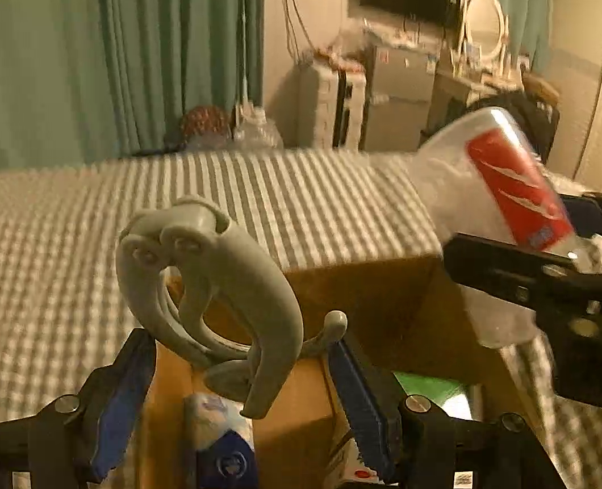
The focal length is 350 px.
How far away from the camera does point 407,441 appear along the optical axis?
0.071 meters

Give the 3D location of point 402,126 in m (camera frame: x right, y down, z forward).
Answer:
(0.541, -0.600, 1.693)

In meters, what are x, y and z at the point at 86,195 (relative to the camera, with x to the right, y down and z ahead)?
(-0.271, -0.063, 0.381)

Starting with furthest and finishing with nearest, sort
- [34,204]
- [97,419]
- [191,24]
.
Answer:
[191,24] > [34,204] > [97,419]

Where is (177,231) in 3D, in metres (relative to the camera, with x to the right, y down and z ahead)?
(-0.025, -0.003, 0.068)

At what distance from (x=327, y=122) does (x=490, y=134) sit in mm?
1616

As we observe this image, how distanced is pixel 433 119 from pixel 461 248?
184.5 cm

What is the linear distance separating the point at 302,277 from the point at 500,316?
0.417ft

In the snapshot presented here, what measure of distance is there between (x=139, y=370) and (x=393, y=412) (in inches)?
2.71

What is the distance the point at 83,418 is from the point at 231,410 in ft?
0.571

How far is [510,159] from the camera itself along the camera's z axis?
0.119m

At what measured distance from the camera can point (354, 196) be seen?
0.429 m

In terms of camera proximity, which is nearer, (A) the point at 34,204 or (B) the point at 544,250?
(B) the point at 544,250

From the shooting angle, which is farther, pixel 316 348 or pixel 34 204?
pixel 34 204

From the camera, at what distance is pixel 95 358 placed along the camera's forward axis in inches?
9.51

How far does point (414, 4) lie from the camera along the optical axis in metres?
1.535

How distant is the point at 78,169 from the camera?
414 mm

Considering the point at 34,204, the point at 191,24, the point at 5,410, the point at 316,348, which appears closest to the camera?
the point at 316,348

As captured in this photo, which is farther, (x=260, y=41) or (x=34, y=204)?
(x=260, y=41)

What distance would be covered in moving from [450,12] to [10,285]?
2.287 meters

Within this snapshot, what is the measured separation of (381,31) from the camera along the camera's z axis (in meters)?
1.638

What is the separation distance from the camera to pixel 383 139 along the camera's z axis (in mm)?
1728

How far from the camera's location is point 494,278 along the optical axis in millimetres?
116
